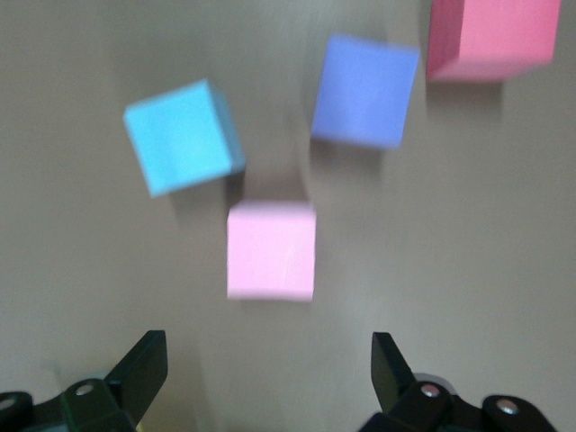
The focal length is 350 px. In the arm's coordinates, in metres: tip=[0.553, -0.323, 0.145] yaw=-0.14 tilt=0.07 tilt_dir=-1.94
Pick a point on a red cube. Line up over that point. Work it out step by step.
Red cube: at (490, 35)
Where the gripper would land: (278, 285)
Error right in the image: about 0.140 m
Error up in the image: about 0.165 m
Image right, in the arm's axes = (cos(yaw), sin(yaw)) = (cos(-0.14), sin(-0.14)) = (0.990, -0.140)
Image up, in the arm's axes = (-sin(yaw), cos(yaw)) = (0.140, 0.990)
Move = error right * image right + error up * image up = 0.140 * (0.990, -0.140) + 0.165 * (0.140, 0.990) = (0.162, 0.144) m
New position = tip + move = (0.553, -0.323) + (0.162, 0.144) = (0.715, -0.179) m
Length of the move = sqrt(0.162^2 + 0.144^2) = 0.217 m
Lined up before the move (within 0.02 m)? 0.217 >= 0.02, so no
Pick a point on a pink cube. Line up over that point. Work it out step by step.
Pink cube: at (269, 250)
Where the gripper would land: (278, 285)
Error right in the image: about -0.006 m
Error up in the image: about 0.026 m
Image right, in the arm's axes = (cos(yaw), sin(yaw)) = (cos(-0.14), sin(-0.14)) = (0.990, -0.140)
Image up, in the arm's axes = (-sin(yaw), cos(yaw)) = (0.140, 0.990)
Move = error right * image right + error up * image up = -0.006 * (0.990, -0.140) + 0.026 * (0.140, 0.990) = (-0.002, 0.027) m
New position = tip + move = (0.553, -0.323) + (-0.002, 0.027) = (0.551, -0.296) m
Length of the move = sqrt((-0.002)^2 + 0.027^2) = 0.027 m
Lined up before the move (within 0.02 m)? 0.027 >= 0.02, so no
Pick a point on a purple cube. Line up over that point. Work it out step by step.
Purple cube: at (365, 91)
Where the gripper would land: (278, 285)
Error right in the image: about 0.061 m
Error up in the image: about 0.133 m
Image right, in the arm's axes = (cos(yaw), sin(yaw)) = (cos(-0.14), sin(-0.14)) = (0.990, -0.140)
Image up, in the arm's axes = (-sin(yaw), cos(yaw)) = (0.140, 0.990)
Move = error right * image right + error up * image up = 0.061 * (0.990, -0.140) + 0.133 * (0.140, 0.990) = (0.079, 0.123) m
New position = tip + move = (0.553, -0.323) + (0.079, 0.123) = (0.632, -0.200) m
Length of the move = sqrt(0.079^2 + 0.123^2) = 0.146 m
Lined up before the move (within 0.02 m)? 0.146 >= 0.02, so no
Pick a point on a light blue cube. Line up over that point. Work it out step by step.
Light blue cube: at (183, 135)
Where the gripper would land: (278, 285)
Error right in the image: about -0.062 m
Error up in the image: about 0.107 m
Image right, in the arm's axes = (cos(yaw), sin(yaw)) = (cos(-0.14), sin(-0.14)) = (0.990, -0.140)
Image up, in the arm's axes = (-sin(yaw), cos(yaw)) = (0.140, 0.990)
Move = error right * image right + error up * image up = -0.062 * (0.990, -0.140) + 0.107 * (0.140, 0.990) = (-0.046, 0.115) m
New position = tip + move = (0.553, -0.323) + (-0.046, 0.115) = (0.507, -0.208) m
Length of the move = sqrt((-0.046)^2 + 0.115^2) = 0.124 m
Lined up before the move (within 0.02 m)? 0.124 >= 0.02, so no
